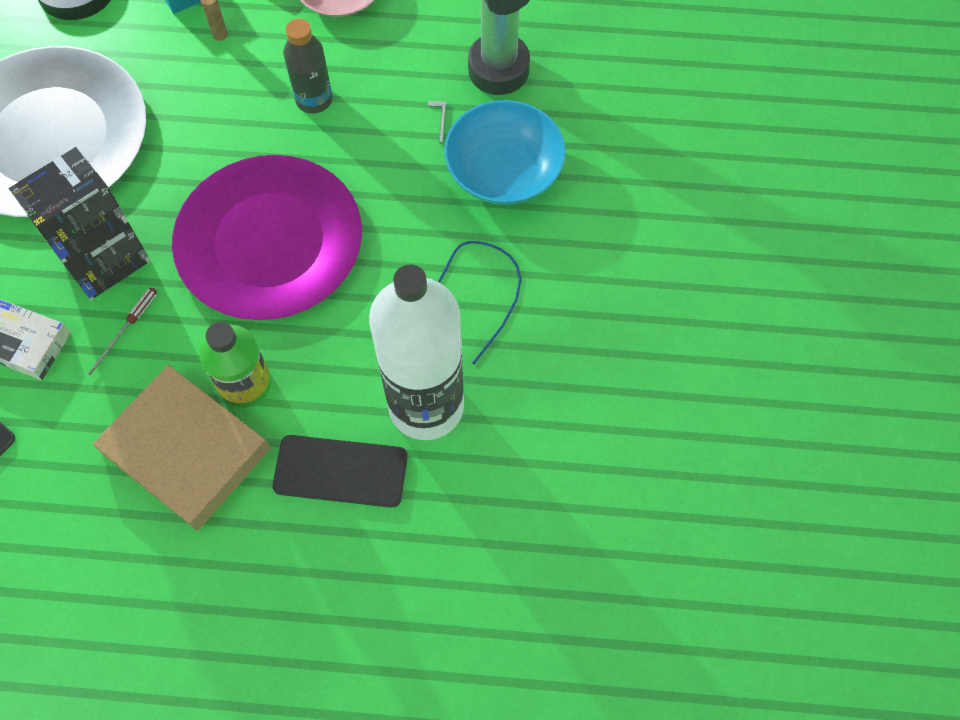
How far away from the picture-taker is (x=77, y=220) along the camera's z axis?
1187mm

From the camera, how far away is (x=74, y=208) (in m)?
1.17

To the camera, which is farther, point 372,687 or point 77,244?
point 77,244

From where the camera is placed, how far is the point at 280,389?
126.6cm

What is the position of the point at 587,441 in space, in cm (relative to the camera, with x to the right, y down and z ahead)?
(12.3, 9.3, 123.9)

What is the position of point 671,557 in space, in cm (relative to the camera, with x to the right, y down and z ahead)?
(21.0, 21.6, 118.6)

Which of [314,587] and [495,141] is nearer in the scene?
[314,587]

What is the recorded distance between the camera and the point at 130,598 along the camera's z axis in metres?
1.17

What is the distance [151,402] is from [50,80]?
0.51 metres

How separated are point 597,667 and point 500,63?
0.76 metres

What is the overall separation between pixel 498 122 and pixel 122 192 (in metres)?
0.49

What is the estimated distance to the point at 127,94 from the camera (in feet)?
4.64

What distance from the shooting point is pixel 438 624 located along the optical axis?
3.797 ft

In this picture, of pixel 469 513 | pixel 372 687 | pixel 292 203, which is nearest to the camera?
pixel 372 687

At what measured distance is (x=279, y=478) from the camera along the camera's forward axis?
1.21 meters

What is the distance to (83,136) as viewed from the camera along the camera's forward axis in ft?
4.60

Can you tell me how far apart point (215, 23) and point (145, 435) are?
0.58 m
